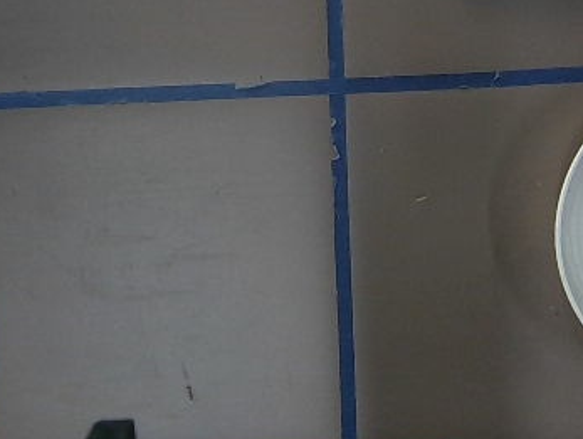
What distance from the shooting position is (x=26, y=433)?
20.70 inches

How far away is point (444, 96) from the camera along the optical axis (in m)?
0.482

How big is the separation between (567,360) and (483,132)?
158mm

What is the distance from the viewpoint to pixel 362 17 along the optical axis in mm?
476

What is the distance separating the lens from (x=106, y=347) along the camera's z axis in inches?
20.27

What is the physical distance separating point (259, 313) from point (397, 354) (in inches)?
3.65

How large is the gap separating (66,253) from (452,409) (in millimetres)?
269

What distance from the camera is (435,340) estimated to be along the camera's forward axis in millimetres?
507

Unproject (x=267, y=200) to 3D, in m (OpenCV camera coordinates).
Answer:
(-0.015, -0.012, 0.496)

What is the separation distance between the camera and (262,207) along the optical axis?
19.57 inches

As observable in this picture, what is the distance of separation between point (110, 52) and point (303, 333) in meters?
0.217

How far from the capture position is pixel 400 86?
0.482 meters

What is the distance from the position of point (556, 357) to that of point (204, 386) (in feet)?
0.750

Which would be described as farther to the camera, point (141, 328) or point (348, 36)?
point (141, 328)

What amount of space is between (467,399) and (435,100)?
0.195 metres

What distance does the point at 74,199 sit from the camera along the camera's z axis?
0.500 m

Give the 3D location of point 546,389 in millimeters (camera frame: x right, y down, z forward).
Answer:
(165, 109, 510)

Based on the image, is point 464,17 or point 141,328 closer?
point 464,17

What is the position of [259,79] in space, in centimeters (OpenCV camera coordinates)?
(-2.0, -8.8, 48.5)

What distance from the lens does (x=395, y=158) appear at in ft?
1.606

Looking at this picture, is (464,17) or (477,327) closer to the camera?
(464,17)
